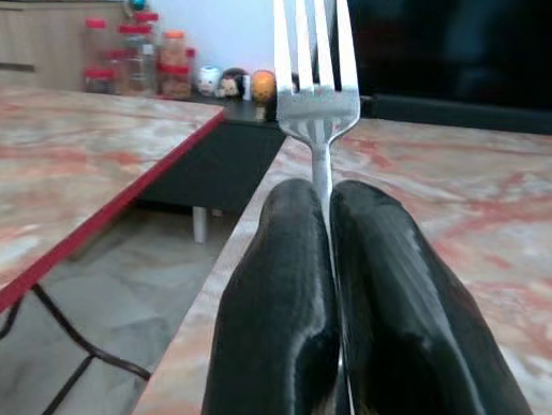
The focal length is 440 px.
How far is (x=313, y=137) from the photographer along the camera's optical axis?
0.122 meters

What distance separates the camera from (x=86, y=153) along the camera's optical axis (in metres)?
0.586

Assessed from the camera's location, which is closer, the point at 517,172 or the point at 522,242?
the point at 522,242

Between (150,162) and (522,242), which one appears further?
(150,162)

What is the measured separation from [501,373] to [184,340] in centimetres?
24.4

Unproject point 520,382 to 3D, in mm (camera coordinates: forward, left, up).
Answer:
(267, -147, -105)

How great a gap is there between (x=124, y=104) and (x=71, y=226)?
0.548 meters

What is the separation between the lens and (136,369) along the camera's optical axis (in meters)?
1.118

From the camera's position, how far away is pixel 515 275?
38.2 centimetres

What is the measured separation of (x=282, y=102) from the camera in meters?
0.127

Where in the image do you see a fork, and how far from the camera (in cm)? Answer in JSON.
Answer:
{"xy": [317, 107], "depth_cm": 12.5}

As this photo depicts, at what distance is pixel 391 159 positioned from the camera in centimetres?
66.2

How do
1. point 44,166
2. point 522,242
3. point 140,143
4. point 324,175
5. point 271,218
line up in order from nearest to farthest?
1. point 271,218
2. point 324,175
3. point 522,242
4. point 44,166
5. point 140,143

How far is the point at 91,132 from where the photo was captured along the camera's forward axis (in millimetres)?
683

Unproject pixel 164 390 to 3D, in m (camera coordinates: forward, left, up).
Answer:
(0.246, 0.064, -0.105)

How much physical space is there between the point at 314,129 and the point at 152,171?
0.466 metres

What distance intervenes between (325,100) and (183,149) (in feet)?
1.878

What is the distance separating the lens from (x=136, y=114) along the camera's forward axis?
825 millimetres
